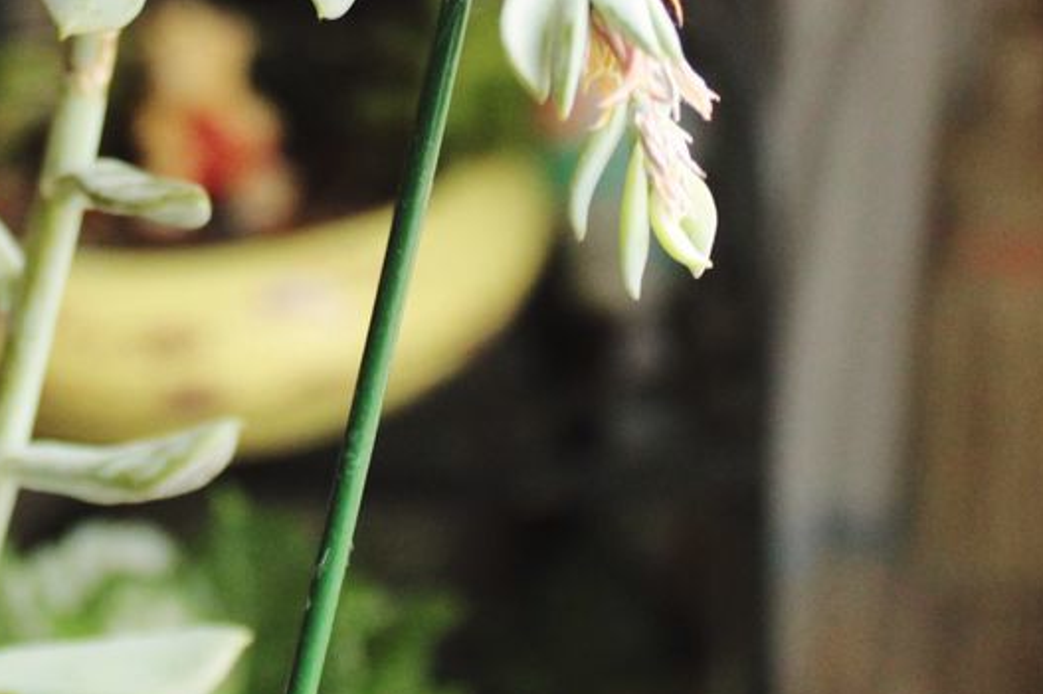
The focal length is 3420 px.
Operator: teleop here, will the small figurine at 212,115 fit between the pads at 6 cm open? Return a boolean.
Robot: true
Operator: Which is closer to the camera if you compare the green plant stem at 10,388 and the small figurine at 212,115?
Robot: green plant stem
Operator: The small figurine at 212,115 length? [centimeters] Digits only.
Robot: 5.4
